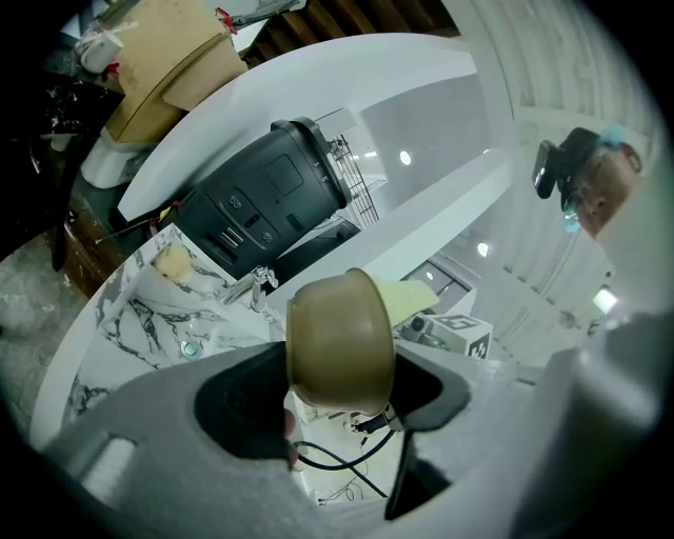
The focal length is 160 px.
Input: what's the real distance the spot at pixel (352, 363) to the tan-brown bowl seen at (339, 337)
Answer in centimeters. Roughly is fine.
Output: about 2 centimeters
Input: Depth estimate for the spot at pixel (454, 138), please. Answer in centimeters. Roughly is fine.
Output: about 219 centimeters
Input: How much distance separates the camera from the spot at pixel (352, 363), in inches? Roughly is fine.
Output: about 3 inches
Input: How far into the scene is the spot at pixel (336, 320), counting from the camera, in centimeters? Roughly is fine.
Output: about 9 centimeters
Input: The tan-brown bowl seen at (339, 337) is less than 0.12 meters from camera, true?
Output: yes
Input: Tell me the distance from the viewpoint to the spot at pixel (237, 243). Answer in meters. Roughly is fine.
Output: about 0.72 meters
